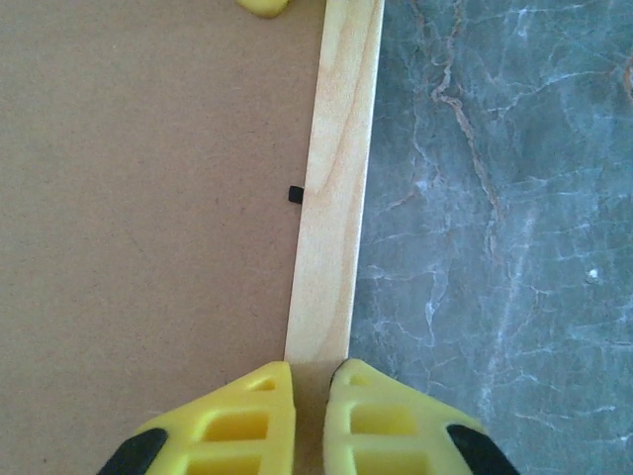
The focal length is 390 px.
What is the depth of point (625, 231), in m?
0.132
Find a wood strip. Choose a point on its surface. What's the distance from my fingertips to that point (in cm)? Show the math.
Where the fingertips would meet: at (316, 382), depth ≈ 9.4 cm
Wood strip: at (323, 282), depth ≈ 10.4 cm
Ahead = object depth - fingertip depth = 10.4 - 9.4 = 1.0 cm
Right of the fingertips ≈ 0.2 cm
Down from the fingertips ≈ -2.3 cm
Total distance = √(ahead² + right² + down²) = √(1.0² + 0.2² + (-2.3)²) = 2.5 cm
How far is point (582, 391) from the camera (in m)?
0.125
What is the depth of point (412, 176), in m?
0.137
